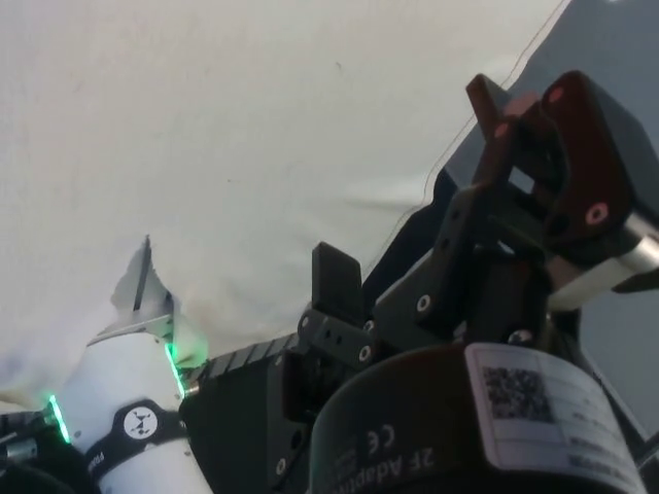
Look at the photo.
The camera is 14 inches above the table.
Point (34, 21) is 0 inches above the table.
